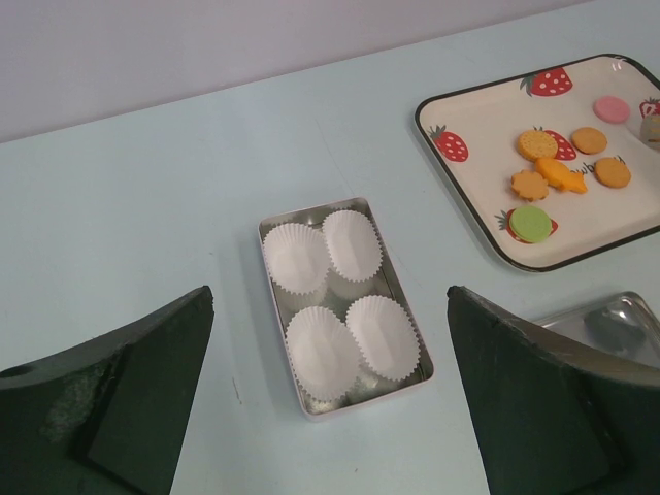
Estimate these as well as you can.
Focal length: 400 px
> If you spun the picture half a turn, which of the green disc seen at column 530, row 222 or the dotted yellow cookie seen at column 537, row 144 would sit higher in the frame?
the green disc
> If the goal is to get the dotted yellow cookie nearer the photo's vertical midline, should I tap its left or right side?
right
